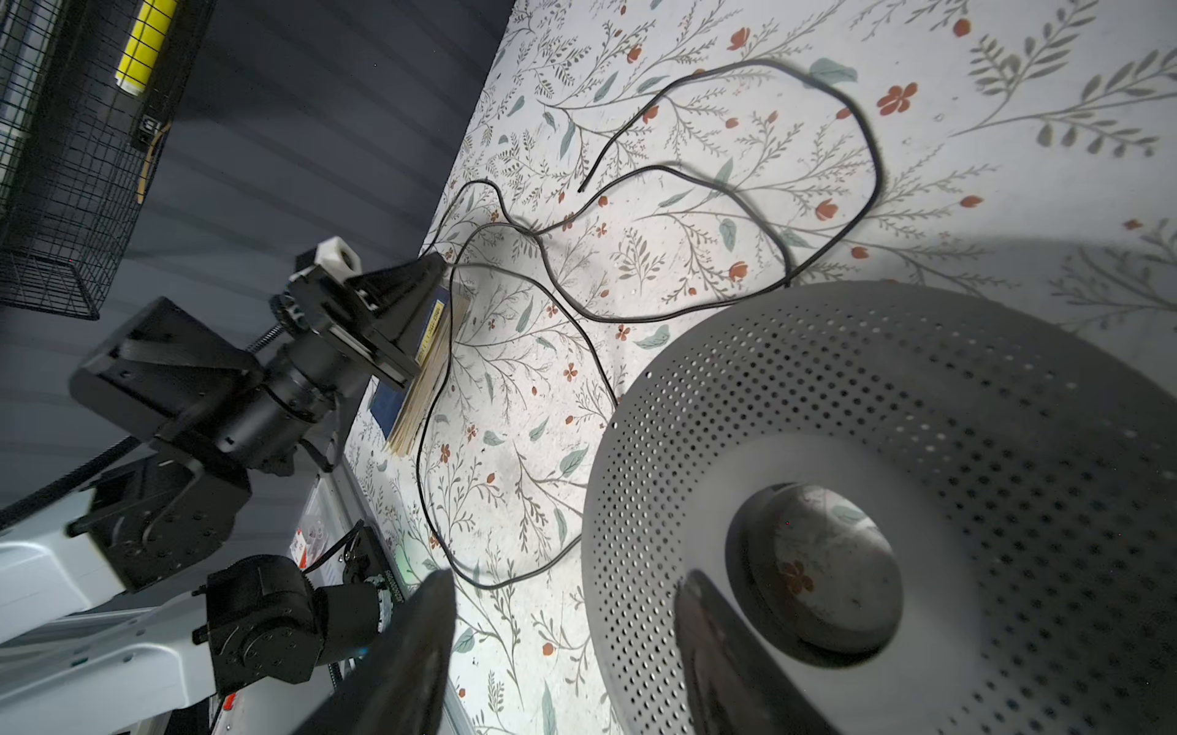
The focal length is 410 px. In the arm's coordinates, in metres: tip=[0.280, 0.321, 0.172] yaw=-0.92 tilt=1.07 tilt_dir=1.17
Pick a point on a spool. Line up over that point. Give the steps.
Spool: pixel (892, 395)
Spot straight below the gripper: (743, 570)
Gap right in the image: about 0.066 m
Gap up in the image: about 0.052 m
Image right, in the arm's axes = (cos(yaw), sin(yaw)) = (cos(-0.92), sin(-0.92)) = (0.606, -0.796)
Image up, in the arm's axes = (-sin(yaw), cos(yaw)) = (0.796, 0.606)
Move = gap right * image right + gap up * image up = 0.066 * (0.606, -0.796) + 0.052 * (0.796, 0.606) = (0.081, -0.021) m
New position = tip + move = (0.280, 0.321) + (0.081, -0.021) = (0.361, 0.300) m
Length of the move = sqrt(0.081^2 + (-0.021)^2) = 0.084 m
Lined up to begin with (within 0.02 m)? 0.084 >= 0.02, so no
